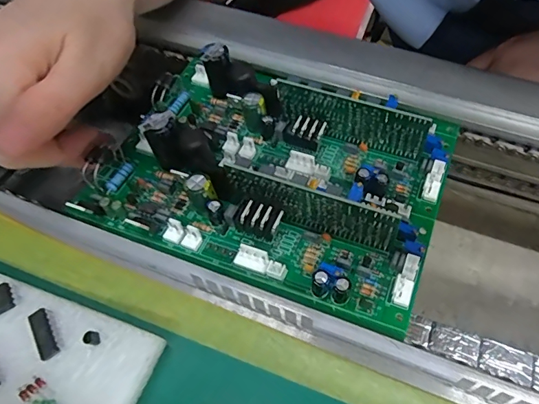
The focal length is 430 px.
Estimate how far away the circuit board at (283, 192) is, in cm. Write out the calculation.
Edges: (82, 114), (430, 241)
Real span ≈ 19.5 cm
Apparent span = √((430 - 82)² + (241 - 114)²) = 370 px
Depth = focal length · real span / apparent span = 430 · 19.5 / 370 = 22.7 cm
